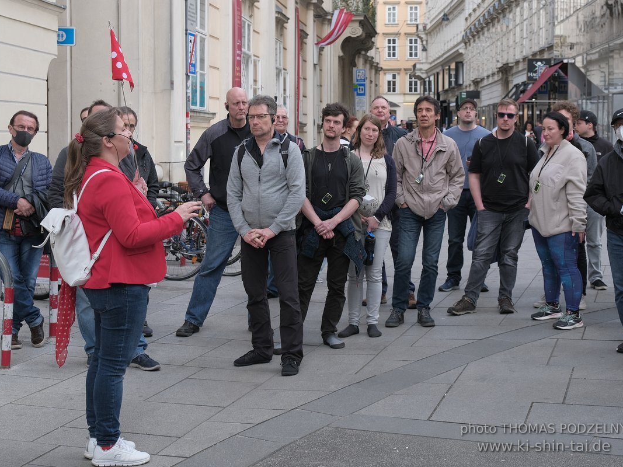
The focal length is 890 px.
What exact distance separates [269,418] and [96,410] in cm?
117

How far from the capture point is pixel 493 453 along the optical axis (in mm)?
4648

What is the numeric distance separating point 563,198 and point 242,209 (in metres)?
2.95

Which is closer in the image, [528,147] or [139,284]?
[139,284]

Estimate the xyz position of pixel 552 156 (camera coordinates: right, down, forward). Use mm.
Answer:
(2130, -678, 7852)

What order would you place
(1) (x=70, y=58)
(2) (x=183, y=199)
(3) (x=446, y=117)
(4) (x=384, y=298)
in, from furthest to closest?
(3) (x=446, y=117)
(1) (x=70, y=58)
(2) (x=183, y=199)
(4) (x=384, y=298)

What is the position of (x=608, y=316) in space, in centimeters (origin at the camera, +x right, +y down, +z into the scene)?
(274, 76, 822)

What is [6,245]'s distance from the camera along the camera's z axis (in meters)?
6.89

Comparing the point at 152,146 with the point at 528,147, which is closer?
the point at 528,147

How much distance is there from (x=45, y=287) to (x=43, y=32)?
3.63 metres

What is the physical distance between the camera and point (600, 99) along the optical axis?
81.6ft

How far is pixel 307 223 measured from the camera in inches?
274

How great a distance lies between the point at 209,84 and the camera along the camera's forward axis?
17.6m

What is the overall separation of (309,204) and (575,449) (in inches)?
116

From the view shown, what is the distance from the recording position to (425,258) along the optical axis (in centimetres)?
796

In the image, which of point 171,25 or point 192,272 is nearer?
point 192,272

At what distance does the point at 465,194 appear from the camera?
9481 millimetres

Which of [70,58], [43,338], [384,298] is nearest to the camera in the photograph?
[43,338]

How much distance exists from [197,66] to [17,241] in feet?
32.6

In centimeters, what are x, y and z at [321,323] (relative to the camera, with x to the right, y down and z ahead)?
(8, 77, 758)

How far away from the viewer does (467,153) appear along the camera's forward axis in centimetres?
983

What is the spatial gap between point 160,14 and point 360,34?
20683 millimetres

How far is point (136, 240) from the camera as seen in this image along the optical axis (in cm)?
433
